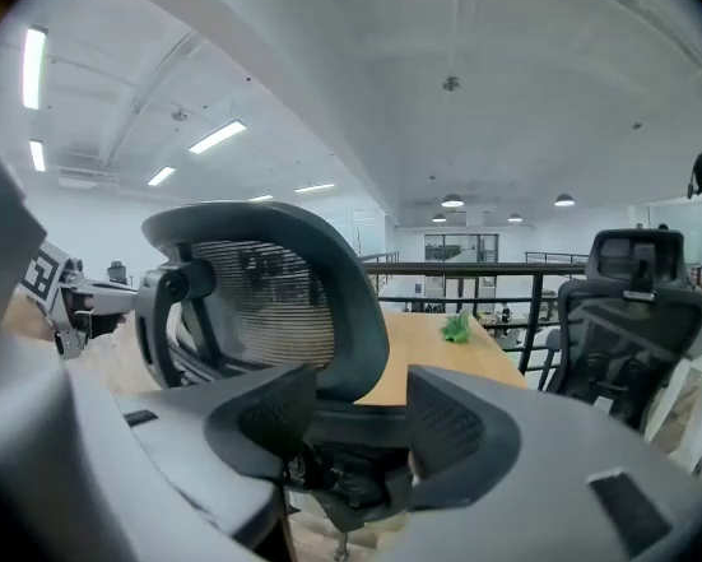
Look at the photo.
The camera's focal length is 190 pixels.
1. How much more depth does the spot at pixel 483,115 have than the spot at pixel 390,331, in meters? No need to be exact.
My estimate is 1.1 m.
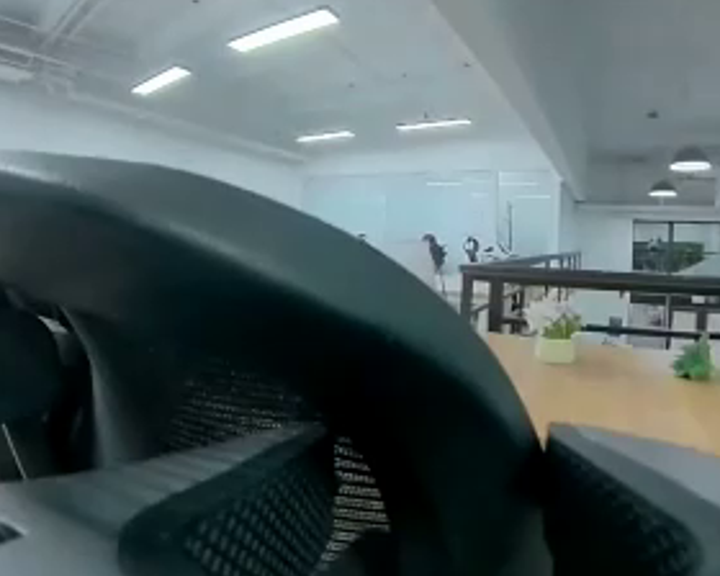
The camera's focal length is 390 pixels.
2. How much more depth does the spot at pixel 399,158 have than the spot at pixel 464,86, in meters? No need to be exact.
My estimate is 1.0 m.
